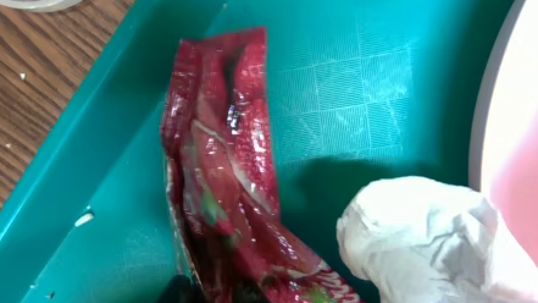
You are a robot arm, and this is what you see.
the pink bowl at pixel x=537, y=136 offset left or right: right by 7.9 cm
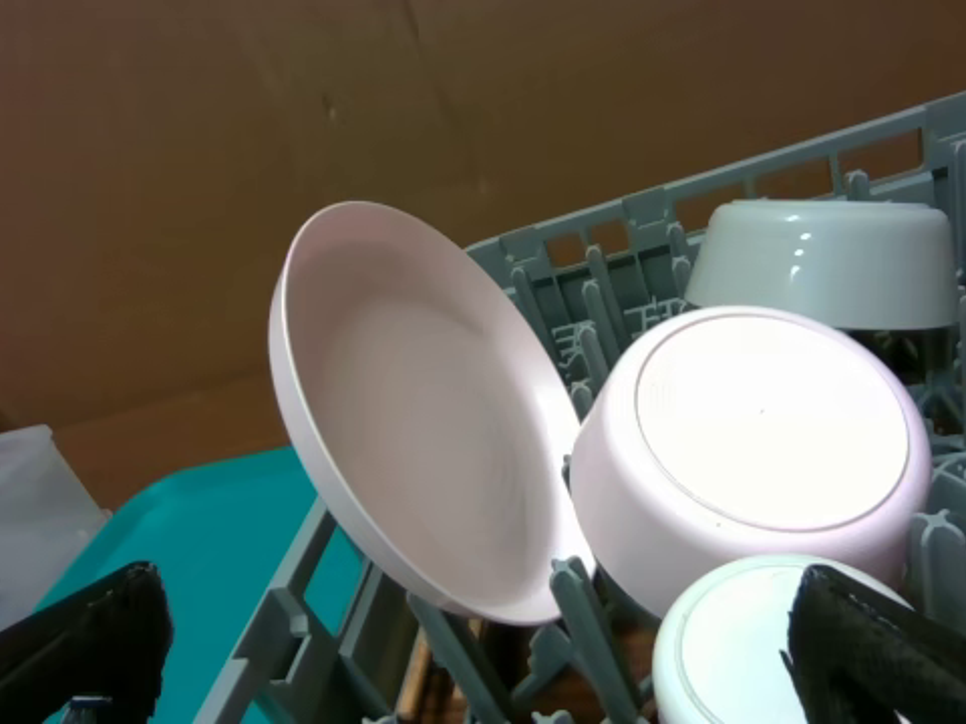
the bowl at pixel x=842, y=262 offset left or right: right by 14.1 cm
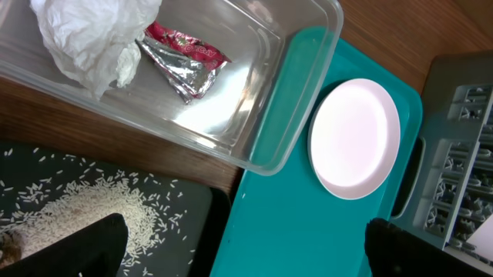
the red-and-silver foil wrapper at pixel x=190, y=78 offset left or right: left by 6.1 cm
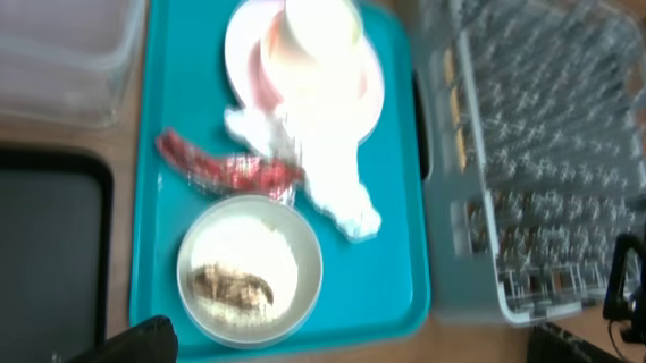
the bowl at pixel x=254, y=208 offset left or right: left by 8.9 cm
